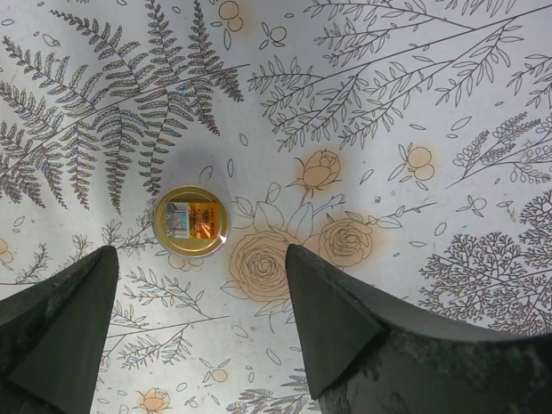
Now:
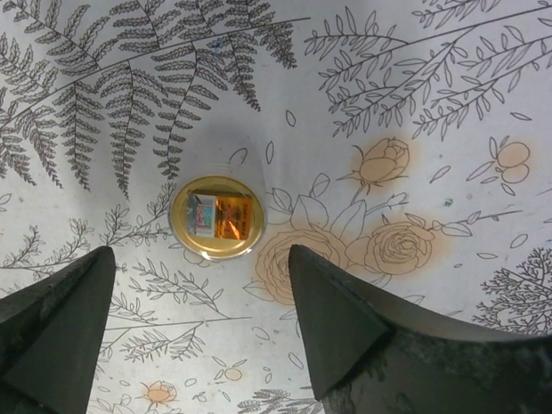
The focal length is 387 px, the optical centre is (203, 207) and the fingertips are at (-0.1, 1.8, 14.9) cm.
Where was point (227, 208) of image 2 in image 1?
[198, 212]
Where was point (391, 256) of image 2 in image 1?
[340, 250]
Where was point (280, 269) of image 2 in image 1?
[249, 268]
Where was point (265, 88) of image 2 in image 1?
[222, 118]
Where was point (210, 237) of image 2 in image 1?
[186, 238]
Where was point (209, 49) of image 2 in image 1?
[177, 91]
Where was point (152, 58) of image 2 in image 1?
[135, 100]
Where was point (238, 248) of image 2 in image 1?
[210, 247]
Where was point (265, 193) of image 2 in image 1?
[230, 202]
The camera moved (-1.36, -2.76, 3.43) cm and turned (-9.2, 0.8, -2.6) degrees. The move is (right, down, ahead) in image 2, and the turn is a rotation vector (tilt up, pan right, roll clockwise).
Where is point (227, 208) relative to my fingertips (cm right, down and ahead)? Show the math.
Same point in image 1: (198, 212)
Lens distortion: small
Corrected for the turn = (198, 212) rotated by (9.2, -0.8, 2.6) degrees = (194, 149)
Shift in y = 149 - 208 = -59 px
Pixels from centre = 149 - 207 = -58 px
Depth = (focal length * move down - pixels from centre * move ahead) / shift = (387 * (-2.76) - (-58) * 3.43) / (-59) = (-1068.12 - (-198.94)) / (-59) = -869.18 / (-59) = 14.7 cm
Right of the camera = (x - centre x) * depth / focal length = (227 - 203) * 14.7 / 387 = 0.9 cm
Down from the camera = (y - centre y) * depth / focal length = (208 - 207) * 14.7 / 387 = 0.0 cm
Offset = (right, down, depth) - fingertips = (0.9, 0.0, 14.7) - (-0.1, 1.8, 14.9) = (1.0, -1.8, -0.2) cm
Between the fingers? maybe
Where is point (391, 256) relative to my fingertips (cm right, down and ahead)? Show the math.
Same point in image 1: (340, 250)
Lens distortion: small
Corrected for the turn = (340, 250) rotated by (9.2, -0.8, 2.6) degrees = (332, 194)
Shift in y = 194 - 256 = -62 px
Pixels from centre = 194 - 207 = -13 px
Depth = (focal length * move down - pixels from centre * move ahead) / shift = (387 * (-2.76) - (-13) * 3.43) / (-62) = (-1068.12 - (-44.59)) / (-62) = -1023.53 / (-62) = 16.5 cm
Right of the camera = (x - centre x) * depth / focal length = (391 - 203) * 16.5 / 387 = 8.0 cm
Down from the camera = (y - centre y) * depth / focal length = (256 - 207) * 16.5 / 387 = 2.1 cm
Offset = (right, down, depth) - fingertips = (8.0, 2.1, 16.5) - (-0.1, 1.8, 14.9) = (8.1, 0.3, 1.6) cm
Between the fingers? no
